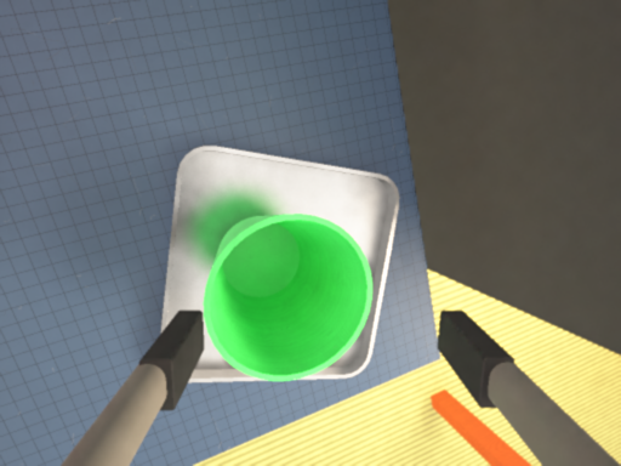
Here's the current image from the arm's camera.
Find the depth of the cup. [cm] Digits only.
27.0
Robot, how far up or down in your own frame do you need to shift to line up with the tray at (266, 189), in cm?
up 4.7
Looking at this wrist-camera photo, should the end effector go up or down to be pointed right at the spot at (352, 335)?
down
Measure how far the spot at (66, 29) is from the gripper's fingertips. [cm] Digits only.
22.1
